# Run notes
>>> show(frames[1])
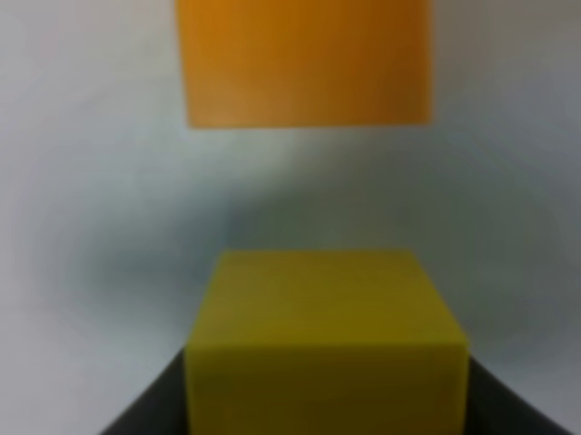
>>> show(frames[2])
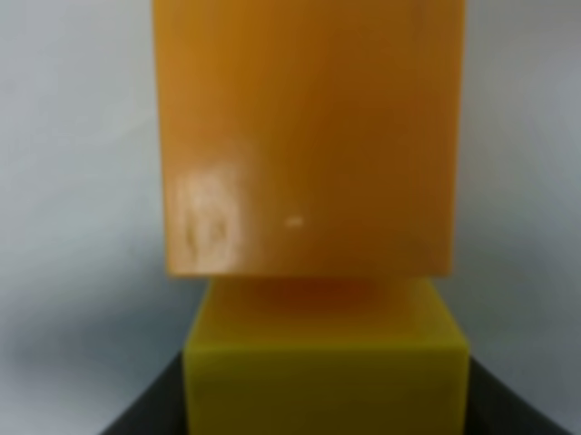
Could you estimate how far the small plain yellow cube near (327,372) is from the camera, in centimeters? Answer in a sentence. From the lens, the small plain yellow cube near (327,372) is about 9.6 centimetres away.
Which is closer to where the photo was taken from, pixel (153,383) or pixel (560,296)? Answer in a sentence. When pixel (153,383) and pixel (560,296) are compared by distance to the camera, the closer is pixel (153,383).
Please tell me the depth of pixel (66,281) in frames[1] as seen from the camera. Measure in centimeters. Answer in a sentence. In camera coordinates, pixel (66,281) in frames[1] has a depth of 15.8 centimetres.
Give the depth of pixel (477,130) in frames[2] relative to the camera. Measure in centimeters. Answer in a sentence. The z-distance from the camera to pixel (477,130) in frames[2] is 12.5 centimetres.
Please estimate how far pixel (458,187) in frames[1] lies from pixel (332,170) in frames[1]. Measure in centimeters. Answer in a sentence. As the crow flies, pixel (458,187) in frames[1] to pixel (332,170) in frames[1] is 3.3 centimetres.
